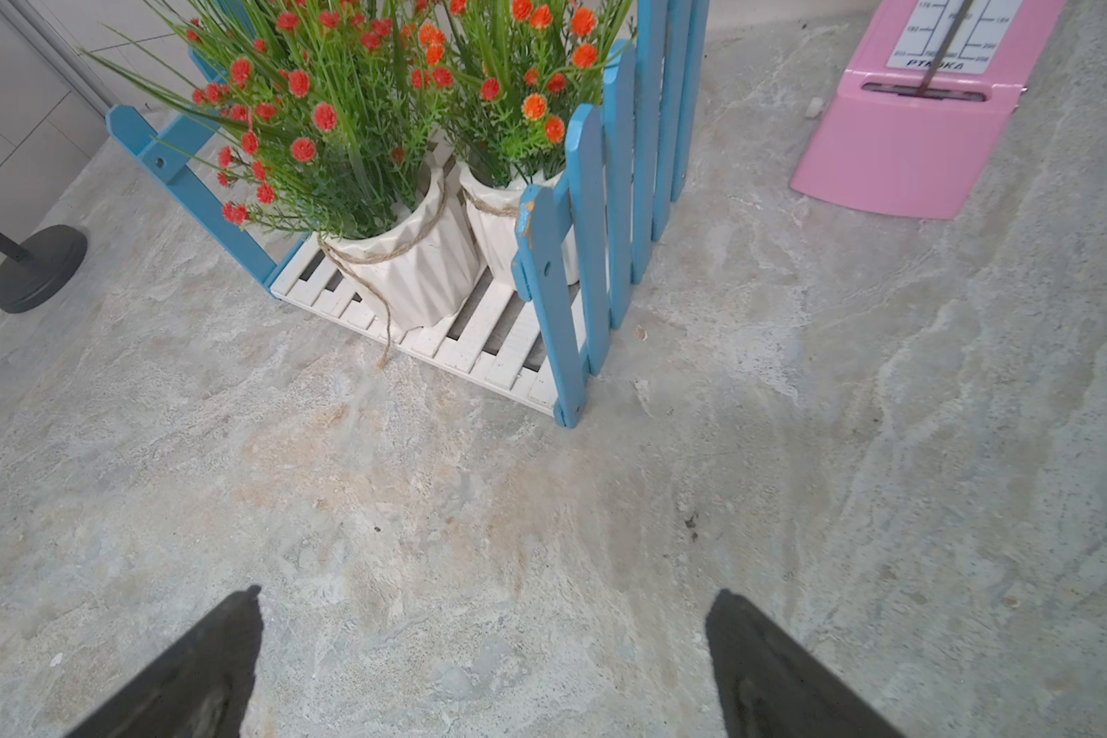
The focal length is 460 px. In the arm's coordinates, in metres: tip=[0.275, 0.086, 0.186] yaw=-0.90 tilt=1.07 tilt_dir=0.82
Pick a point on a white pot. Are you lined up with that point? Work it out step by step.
White pot: pixel (496, 228)
Where the gripper would land, going straight down: (578, 647)
Error right in the image ≈ -0.021 m
Error up in the image ≈ 0.199 m
Image right, in the arm's axes = (cos(yaw), sin(yaw)) = (cos(-0.90), sin(-0.90)) = (0.622, -0.783)
Image up, in the arm's axes = (-sin(yaw), cos(yaw)) = (0.783, 0.622)
Move = error right × image right + error up × image up = -0.021 × (0.622, -0.783) + 0.199 × (0.783, 0.622) = (0.143, 0.140) m
Target = tip + move = (0.275, 0.086) + (0.143, 0.140) = (0.418, 0.226) m
Distance to move = √(0.143² + 0.140²) = 0.200 m
Lined up (within 0.02 m)? 0.200 ≥ 0.02, so no
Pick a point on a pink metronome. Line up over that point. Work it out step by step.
Pink metronome: pixel (932, 85)
Where the gripper would land, going straight down: (578, 647)
Error right in the image ≈ 0.228 m
Error up in the image ≈ 0.245 m
Image right, in the arm's axes = (cos(yaw), sin(yaw)) = (cos(-0.90), sin(-0.90)) = (0.622, -0.783)
Image up, in the arm's axes = (-sin(yaw), cos(yaw)) = (0.783, 0.622)
Move = error right × image right + error up × image up = 0.228 × (0.622, -0.783) + 0.245 × (0.783, 0.622) = (0.334, -0.026) m
Target = tip + move = (0.275, 0.086) + (0.334, -0.026) = (0.609, 0.060) m
Distance to move = √(0.334² + (-0.026)²) = 0.335 m
Lined up to begin with (within 0.02 m)? 0.335 ≥ 0.02, so no
